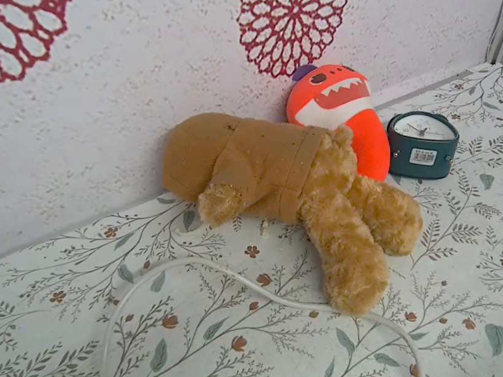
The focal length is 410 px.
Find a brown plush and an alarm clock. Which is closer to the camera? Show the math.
Brown plush: at (257, 168), depth ~ 43.0 cm
Alarm clock: at (421, 134), depth ~ 53.5 cm
Comparison: 43.0 < 53.5
Answer: brown plush
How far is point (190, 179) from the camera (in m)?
0.47
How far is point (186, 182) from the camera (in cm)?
47.0
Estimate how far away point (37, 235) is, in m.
0.51
